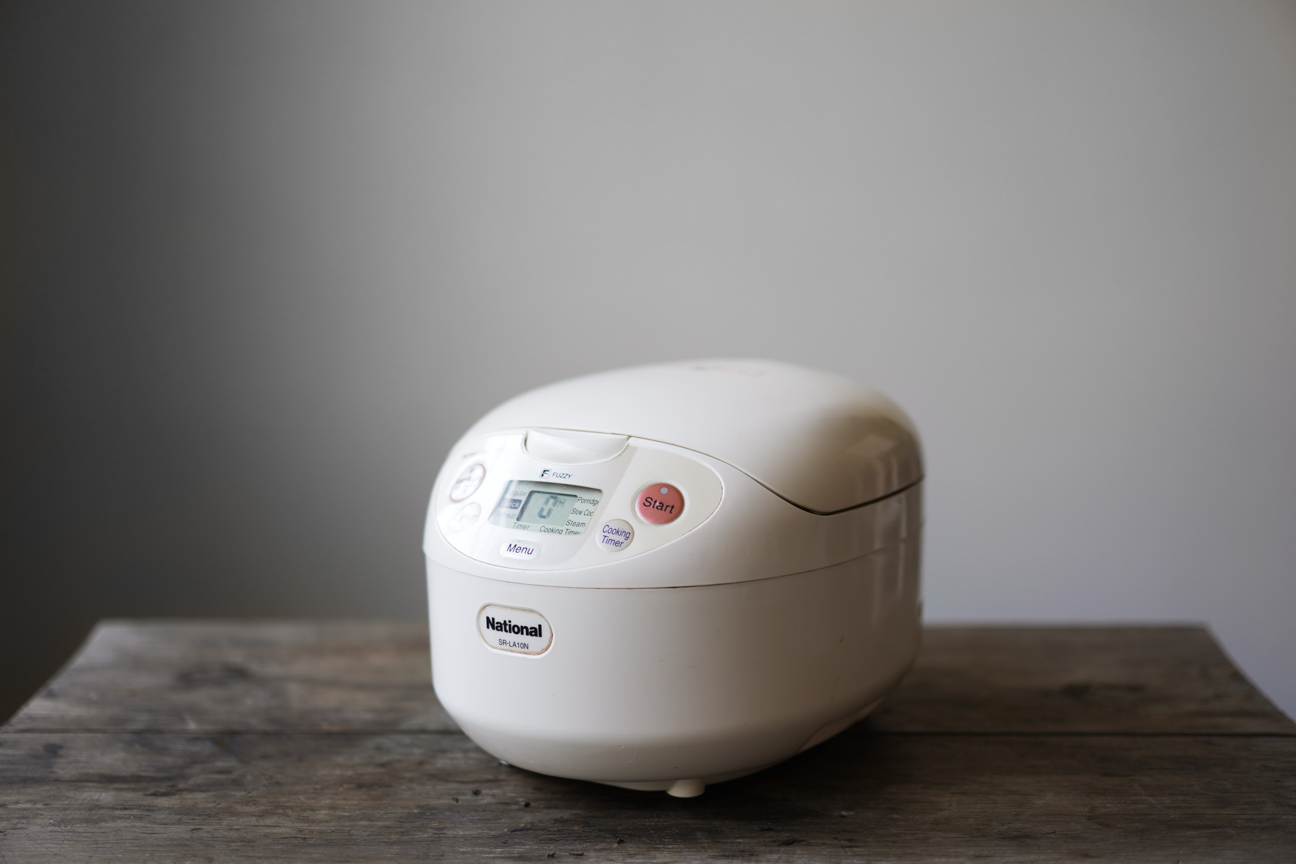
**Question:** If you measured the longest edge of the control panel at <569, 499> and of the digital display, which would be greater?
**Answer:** The control panel.

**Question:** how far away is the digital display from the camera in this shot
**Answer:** 81 cm.

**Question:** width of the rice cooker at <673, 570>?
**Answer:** 25 cm.

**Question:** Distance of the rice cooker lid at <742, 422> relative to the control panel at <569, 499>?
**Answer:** 11 cm.

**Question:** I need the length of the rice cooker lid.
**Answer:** 28 cm.

